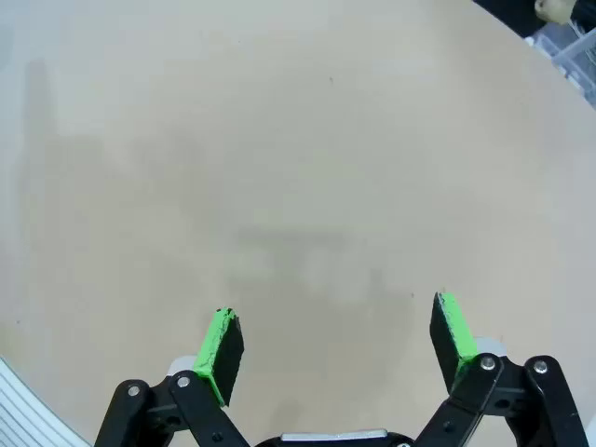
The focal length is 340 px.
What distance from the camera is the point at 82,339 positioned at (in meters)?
0.252

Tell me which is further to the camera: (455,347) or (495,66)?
(495,66)

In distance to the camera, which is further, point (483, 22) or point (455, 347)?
point (483, 22)

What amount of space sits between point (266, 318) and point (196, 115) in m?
0.182

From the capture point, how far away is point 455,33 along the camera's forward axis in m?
0.289

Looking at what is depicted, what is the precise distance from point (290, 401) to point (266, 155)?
0.644ft

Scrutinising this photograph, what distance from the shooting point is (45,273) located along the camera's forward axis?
0.263 m

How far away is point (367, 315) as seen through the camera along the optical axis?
0.249 meters

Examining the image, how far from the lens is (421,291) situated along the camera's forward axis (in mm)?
251

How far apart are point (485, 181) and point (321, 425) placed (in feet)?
0.808

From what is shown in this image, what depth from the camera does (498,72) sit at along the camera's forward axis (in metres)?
0.282

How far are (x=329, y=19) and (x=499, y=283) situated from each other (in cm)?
29.4

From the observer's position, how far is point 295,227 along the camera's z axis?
261mm

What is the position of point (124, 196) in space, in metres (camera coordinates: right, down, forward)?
(-0.146, -0.032, 0.270)

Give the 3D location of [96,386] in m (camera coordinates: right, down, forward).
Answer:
(-0.174, 0.135, 0.245)

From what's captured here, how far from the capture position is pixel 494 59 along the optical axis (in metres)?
0.284

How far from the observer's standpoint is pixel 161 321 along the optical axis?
0.253 meters

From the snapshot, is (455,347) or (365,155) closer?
(455,347)

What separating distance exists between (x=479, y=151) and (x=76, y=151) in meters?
0.379

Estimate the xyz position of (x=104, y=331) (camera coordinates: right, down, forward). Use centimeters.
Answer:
(-16.1, 8.4, 25.2)

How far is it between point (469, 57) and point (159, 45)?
1.048 feet
